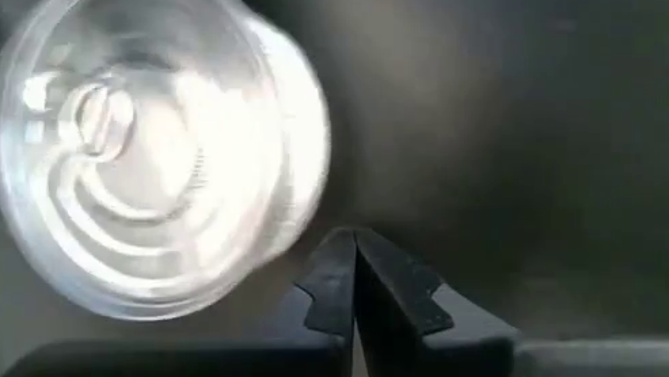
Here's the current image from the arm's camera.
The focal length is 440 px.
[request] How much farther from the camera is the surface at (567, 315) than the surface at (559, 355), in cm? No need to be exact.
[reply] 7
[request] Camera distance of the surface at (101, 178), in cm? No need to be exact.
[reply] 11
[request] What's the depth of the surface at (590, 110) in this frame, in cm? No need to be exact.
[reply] 10
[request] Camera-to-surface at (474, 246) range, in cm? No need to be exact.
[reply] 11
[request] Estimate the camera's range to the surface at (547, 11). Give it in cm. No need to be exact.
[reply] 10
